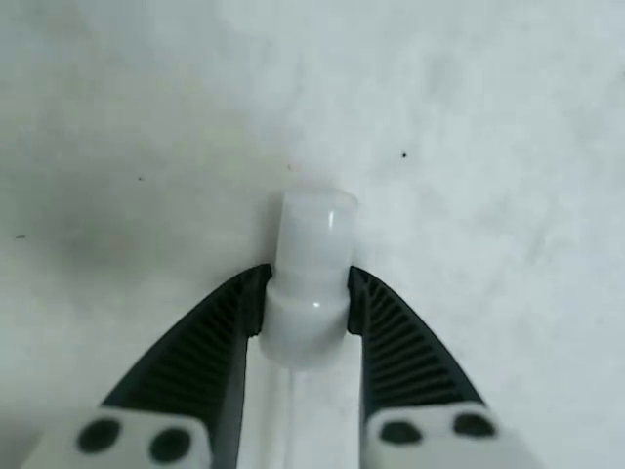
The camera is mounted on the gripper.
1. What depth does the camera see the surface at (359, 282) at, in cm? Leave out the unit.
12.0
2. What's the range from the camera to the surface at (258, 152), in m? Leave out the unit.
0.113
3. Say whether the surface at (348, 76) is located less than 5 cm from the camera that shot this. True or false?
False.
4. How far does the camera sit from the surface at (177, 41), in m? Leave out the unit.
0.102
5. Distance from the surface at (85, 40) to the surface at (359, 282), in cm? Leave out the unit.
8.9
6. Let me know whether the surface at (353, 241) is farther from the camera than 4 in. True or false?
True.
